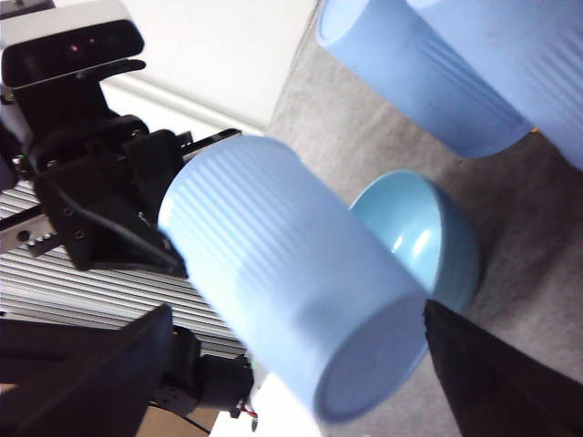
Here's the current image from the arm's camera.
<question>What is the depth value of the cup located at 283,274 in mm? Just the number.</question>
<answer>145</answer>
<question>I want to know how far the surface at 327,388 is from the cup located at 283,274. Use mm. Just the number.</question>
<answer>40</answer>
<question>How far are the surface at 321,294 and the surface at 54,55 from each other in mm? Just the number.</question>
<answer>154</answer>
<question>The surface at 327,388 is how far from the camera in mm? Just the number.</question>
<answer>138</answer>
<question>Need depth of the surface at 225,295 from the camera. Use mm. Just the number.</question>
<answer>156</answer>
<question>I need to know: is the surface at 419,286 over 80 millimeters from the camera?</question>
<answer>yes</answer>
